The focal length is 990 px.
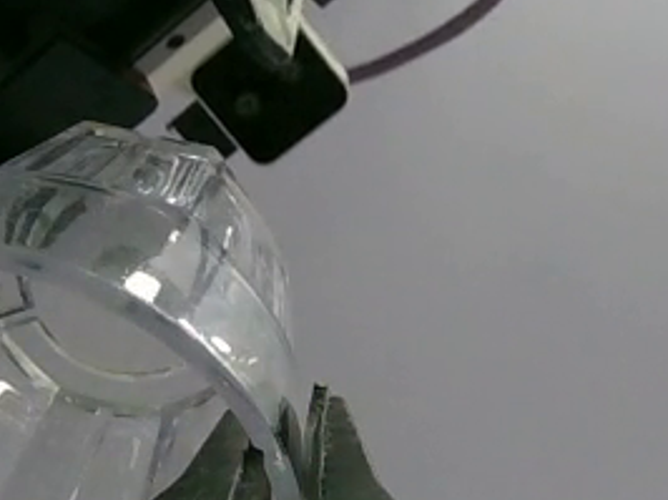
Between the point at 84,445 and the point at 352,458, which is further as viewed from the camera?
the point at 84,445

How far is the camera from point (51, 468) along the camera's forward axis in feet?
0.595

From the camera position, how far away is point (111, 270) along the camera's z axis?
0.126m

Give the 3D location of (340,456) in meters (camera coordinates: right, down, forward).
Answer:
(0.001, 0.024, 0.113)

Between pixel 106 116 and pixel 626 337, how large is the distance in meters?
0.592

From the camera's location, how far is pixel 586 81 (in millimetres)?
930

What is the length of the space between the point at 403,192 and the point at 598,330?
0.651 feet

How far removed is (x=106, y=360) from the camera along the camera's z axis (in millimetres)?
193

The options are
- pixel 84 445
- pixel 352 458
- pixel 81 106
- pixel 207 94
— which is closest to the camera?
pixel 352 458

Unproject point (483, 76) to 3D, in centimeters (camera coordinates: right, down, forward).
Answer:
(13.7, -15.9, 92.0)

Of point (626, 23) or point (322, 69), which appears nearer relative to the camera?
point (322, 69)

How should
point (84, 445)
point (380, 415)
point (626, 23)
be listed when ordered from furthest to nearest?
point (626, 23)
point (380, 415)
point (84, 445)

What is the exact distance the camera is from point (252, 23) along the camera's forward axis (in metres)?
0.184

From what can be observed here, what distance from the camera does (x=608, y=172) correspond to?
2.876 ft

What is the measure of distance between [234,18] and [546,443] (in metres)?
0.614

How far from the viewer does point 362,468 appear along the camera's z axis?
0.110 meters

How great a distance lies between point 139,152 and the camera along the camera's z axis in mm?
178

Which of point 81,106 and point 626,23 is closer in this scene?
point 81,106

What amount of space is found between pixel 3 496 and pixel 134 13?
0.505 ft

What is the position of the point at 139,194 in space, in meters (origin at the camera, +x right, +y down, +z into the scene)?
(-0.031, -0.009, 0.157)

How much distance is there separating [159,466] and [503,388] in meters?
0.601

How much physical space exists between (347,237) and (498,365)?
16.0cm

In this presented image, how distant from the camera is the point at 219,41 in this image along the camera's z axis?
1.058 feet
